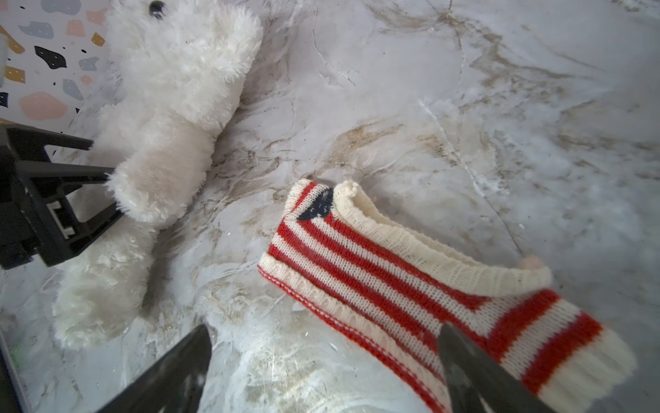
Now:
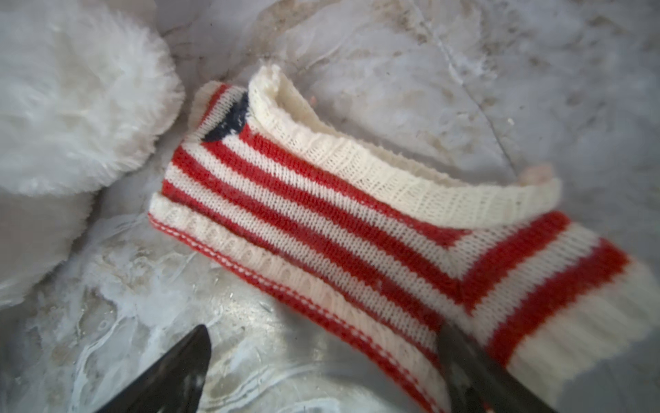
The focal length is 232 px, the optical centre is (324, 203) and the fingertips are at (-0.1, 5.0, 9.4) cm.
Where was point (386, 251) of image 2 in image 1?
[427, 310]
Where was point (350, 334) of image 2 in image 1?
[400, 369]
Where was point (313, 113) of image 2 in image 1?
[375, 207]
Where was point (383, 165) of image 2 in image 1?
[424, 247]
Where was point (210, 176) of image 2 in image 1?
[302, 244]
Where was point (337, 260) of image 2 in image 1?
[390, 313]
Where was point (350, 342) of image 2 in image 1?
[400, 376]
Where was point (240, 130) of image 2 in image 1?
[325, 215]
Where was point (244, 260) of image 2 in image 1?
[323, 306]
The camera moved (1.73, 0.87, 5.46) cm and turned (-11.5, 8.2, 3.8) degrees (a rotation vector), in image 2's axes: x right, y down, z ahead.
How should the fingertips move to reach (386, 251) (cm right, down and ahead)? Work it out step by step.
Match in image 1: (427, 310)
Lens distortion: small
Corrected for the turn = (427, 310) rotated by (11.5, -8.2, -3.8) degrees = (389, 249)
Disparity in x = 389 - 386 = 3 px, too small to triangulate
Estimated depth ≈ 9.8 cm
Right of the camera = (x - centre x) · depth / focal length = (386 - 324) · 9.8 / 232 = 2.6 cm
Down from the camera = (y - centre y) · depth / focal length = (251 - 203) · 9.8 / 232 = 2.0 cm
Offset = (right, down, depth) - fingertips = (2.6, 2.0, 9.8) - (-0.1, 5.0, 9.4) = (2.7, -3.0, 0.4) cm
Is that point where the fingertips would close? no
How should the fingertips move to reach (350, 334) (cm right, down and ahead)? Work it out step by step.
Match in image 1: (400, 369)
Lens distortion: small, but non-square pixels can throw off triangulation
Estimated depth ≈ 9.0 cm
Right of the camera ≈ 1.0 cm
Down from the camera ≈ 4.7 cm
Offset = (right, down, depth) - fingertips = (1.0, 4.7, 9.0) - (-0.1, 5.0, 9.4) = (1.1, -0.3, -0.4) cm
Is that point where the fingertips would close? yes
